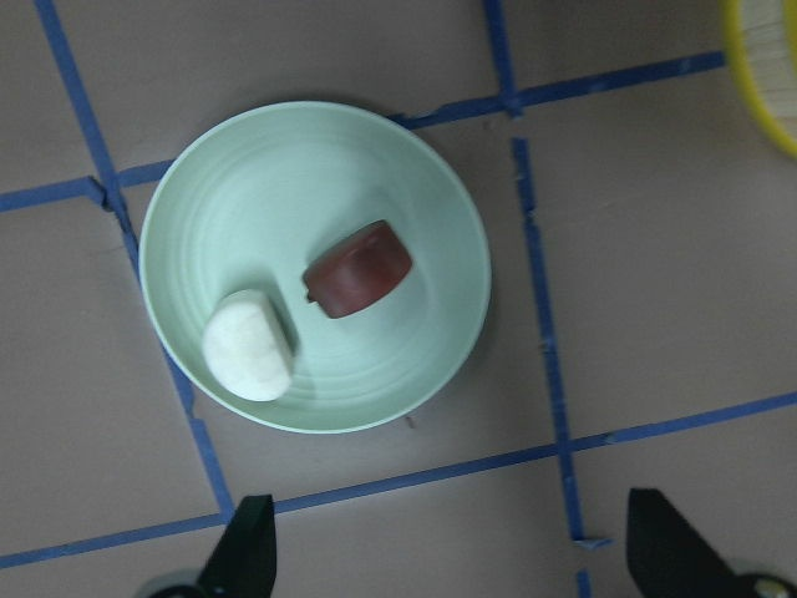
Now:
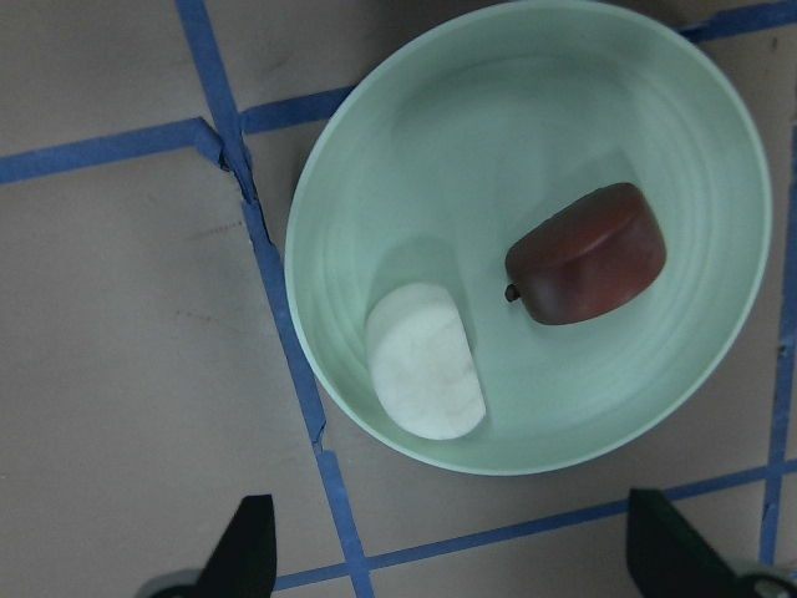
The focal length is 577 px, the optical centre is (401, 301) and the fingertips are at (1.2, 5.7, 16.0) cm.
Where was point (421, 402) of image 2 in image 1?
[238, 371]
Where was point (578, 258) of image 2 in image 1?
[337, 268]
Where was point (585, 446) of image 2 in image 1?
[380, 413]
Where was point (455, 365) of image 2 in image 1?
[260, 344]
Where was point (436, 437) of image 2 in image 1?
[254, 399]
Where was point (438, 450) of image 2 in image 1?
[267, 412]
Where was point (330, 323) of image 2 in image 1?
[185, 319]
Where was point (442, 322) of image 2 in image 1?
[248, 313]
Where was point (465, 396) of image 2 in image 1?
[271, 367]
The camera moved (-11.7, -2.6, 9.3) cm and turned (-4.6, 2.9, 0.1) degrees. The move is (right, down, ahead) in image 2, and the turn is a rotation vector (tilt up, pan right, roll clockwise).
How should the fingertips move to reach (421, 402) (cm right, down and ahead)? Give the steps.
In image 1: (238, 371)
Lens distortion: small
Without the rotation = (238, 371) rotated by (4.6, -2.9, -0.1) degrees = (207, 325)
Shift in x = 207 - 421 = -214 px
Pixels from centre = 207 - 401 = -194 px
Depth = (focal length * move right - pixels from centre * move ahead) / shift = (577 * (-11.7) - (-194) * 9.3) / (-214) = (-6750.9 - (-1804.2)) / (-214) = -4946.7 / (-214) = 23.1 cm
Right of the camera = (x - centre x) * depth / focal length = (421 - 401) * 23.1 / 577 = 0.8 cm
Down from the camera = (y - centre y) * depth / focal length = (402 - 301) * 23.1 / 577 = 4.0 cm
Offset = (right, down, depth) - fingertips = (0.8, 4.0, 23.1) - (1.2, 5.7, 16.0) = (-0.4, -1.7, 7.1) cm
Between the fingers? no
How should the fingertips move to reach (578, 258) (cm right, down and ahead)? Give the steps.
In image 1: (337, 268)
Lens distortion: small
Without the rotation = (337, 268) rotated by (4.6, -2.9, -0.1) degrees = (307, 221)
Shift in x = 307 - 578 = -271 px
Pixels from centre = 307 - 401 = -94 px
Depth = (focal length * move right - pixels from centre * move ahead) / shift = (577 * (-11.7) - (-94) * 9.3) / (-271) = (-6750.9 - (-874.2)) / (-271) = -5876.7 / (-271) = 21.7 cm
Right of the camera = (x - centre x) * depth / focal length = (578 - 401) * 21.7 / 577 = 6.7 cm
Down from the camera = (y - centre y) * depth / focal length = (258 - 301) * 21.7 / 577 = -1.6 cm
Offset = (right, down, depth) - fingertips = (6.7, -1.6, 21.7) - (1.2, 5.7, 16.0) = (5.5, -7.3, 5.7) cm
Between the fingers? no
